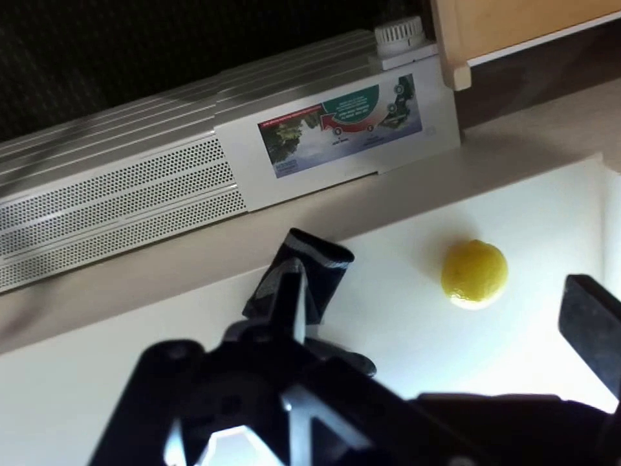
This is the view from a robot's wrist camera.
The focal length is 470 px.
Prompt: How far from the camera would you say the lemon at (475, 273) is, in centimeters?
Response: 45.7 cm

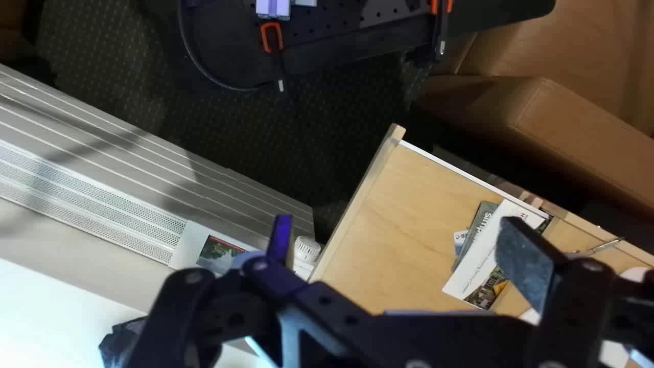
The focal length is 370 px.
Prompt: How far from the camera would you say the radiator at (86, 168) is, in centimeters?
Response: 77.1 cm

